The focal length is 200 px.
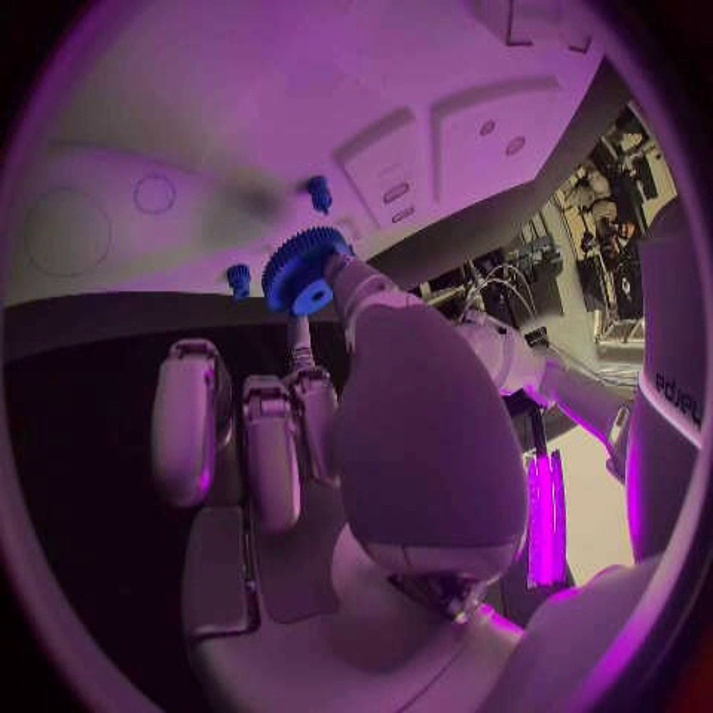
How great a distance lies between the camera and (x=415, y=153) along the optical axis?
10.9cm

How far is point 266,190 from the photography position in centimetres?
10.5

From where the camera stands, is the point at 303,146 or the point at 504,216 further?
the point at 504,216

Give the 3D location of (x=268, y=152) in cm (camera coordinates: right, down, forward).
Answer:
(-4.4, -8.8, 8.1)

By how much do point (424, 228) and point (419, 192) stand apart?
3.60 inches

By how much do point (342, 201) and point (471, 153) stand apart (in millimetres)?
115

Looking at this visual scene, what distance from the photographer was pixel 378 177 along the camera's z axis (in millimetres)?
122

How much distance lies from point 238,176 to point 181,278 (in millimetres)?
96

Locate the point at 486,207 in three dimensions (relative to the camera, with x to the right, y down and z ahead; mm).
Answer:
(197, -173, 220)

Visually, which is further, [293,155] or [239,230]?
[239,230]

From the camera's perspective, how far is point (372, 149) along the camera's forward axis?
0.319 feet

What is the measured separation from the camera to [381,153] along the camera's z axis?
0.334ft

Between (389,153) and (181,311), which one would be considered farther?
(181,311)

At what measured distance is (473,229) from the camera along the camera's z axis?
11.35 inches

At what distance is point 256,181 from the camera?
0.311 feet

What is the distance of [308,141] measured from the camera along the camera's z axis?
0.279 ft

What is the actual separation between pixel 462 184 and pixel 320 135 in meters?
0.15
